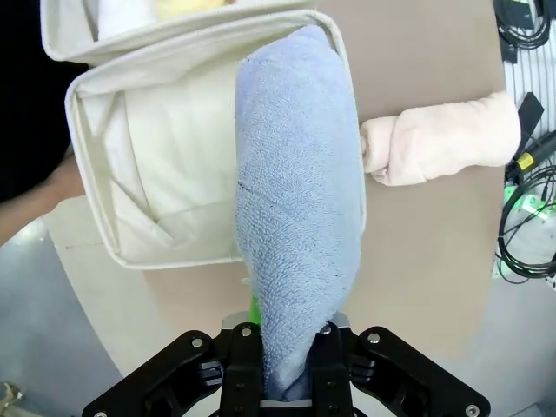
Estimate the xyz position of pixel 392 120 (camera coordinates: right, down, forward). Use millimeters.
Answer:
(132, -105, 334)

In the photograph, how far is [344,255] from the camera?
12.1 cm

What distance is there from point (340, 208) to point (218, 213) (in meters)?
0.29

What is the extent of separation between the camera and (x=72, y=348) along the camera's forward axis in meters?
1.74

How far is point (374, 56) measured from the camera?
35.2cm

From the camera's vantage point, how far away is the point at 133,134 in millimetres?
381

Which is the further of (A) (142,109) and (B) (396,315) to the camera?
(B) (396,315)

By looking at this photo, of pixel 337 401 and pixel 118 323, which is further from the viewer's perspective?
pixel 118 323

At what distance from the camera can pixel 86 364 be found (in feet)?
5.88

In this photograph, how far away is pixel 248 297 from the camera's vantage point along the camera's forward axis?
1.573 feet

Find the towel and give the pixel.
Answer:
(301,209)

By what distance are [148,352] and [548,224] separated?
197.4 cm

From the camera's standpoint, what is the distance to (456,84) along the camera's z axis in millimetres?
362

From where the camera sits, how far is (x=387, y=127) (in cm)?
33.0

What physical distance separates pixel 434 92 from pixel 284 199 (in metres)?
0.36

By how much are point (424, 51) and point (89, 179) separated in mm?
442

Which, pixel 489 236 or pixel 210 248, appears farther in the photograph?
pixel 489 236

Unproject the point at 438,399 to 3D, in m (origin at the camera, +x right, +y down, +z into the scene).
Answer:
(0.046, 0.053, 0.070)
